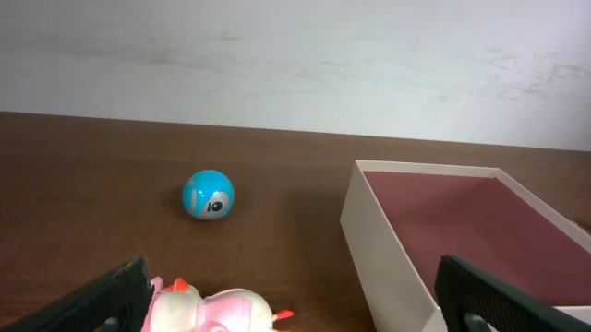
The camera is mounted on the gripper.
nearer to lens (the spot at (172,257) / the spot at (259,125)) - the spot at (172,257)
the spot at (230,263) camera depth - 31 cm
lens-to-spot at (38,201) distance - 35 cm
